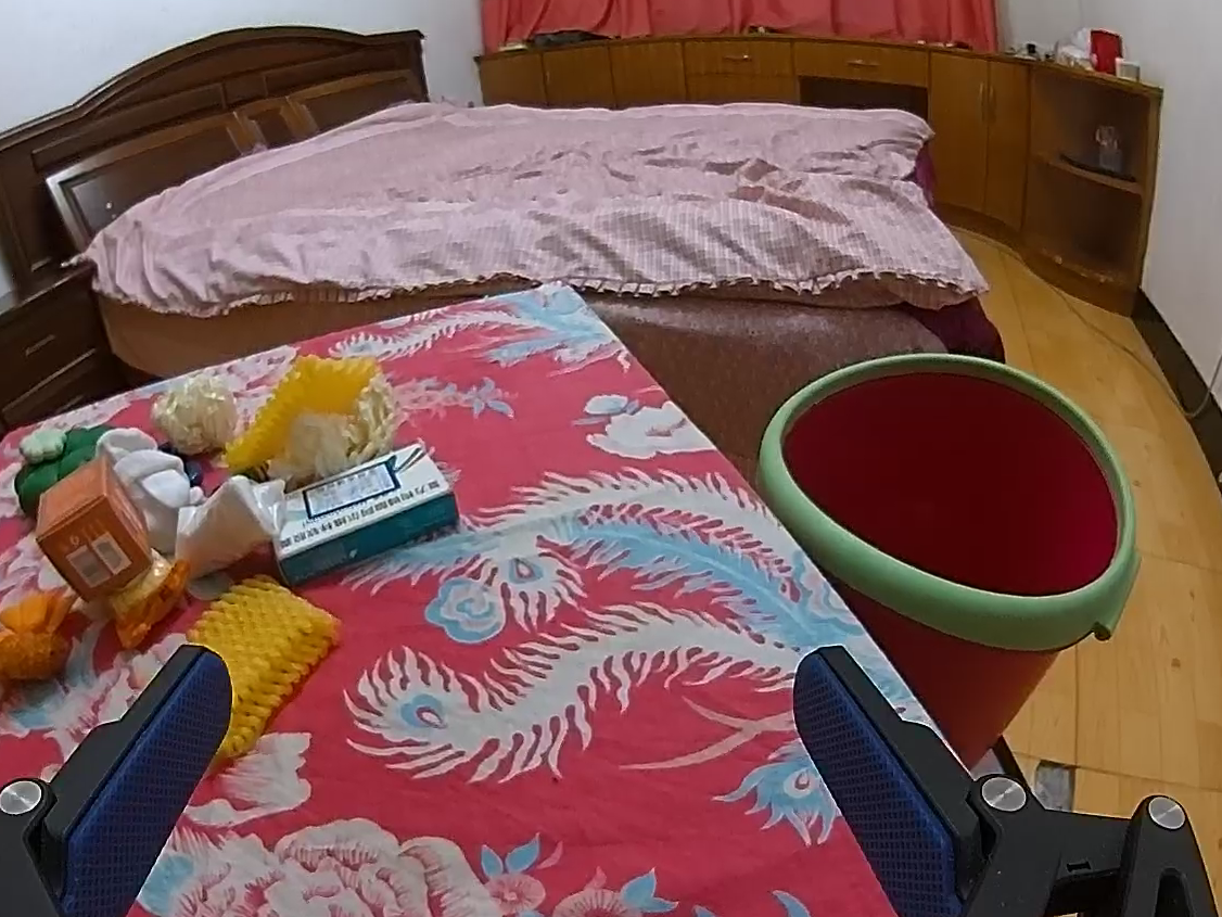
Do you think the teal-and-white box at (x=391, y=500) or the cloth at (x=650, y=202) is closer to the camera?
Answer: teal-and-white box
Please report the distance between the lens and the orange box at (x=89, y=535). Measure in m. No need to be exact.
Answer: 0.26
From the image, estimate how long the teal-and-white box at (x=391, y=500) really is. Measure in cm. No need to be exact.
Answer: 9
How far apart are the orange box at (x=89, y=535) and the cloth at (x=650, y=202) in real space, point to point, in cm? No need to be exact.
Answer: 87
